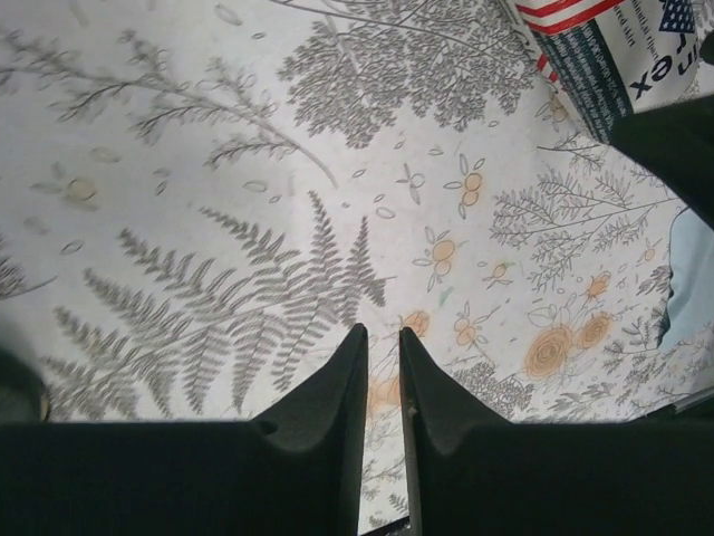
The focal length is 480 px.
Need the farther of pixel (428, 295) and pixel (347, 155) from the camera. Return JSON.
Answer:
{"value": "pixel (428, 295)"}
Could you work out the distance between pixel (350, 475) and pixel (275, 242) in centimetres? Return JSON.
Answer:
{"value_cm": 13.2}
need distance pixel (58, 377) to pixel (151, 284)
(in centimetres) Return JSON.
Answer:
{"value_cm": 5.1}
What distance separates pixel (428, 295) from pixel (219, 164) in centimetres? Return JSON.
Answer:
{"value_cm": 12.3}
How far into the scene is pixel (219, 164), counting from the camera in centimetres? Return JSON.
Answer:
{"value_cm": 18.2}
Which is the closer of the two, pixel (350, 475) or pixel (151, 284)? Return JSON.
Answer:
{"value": "pixel (350, 475)"}
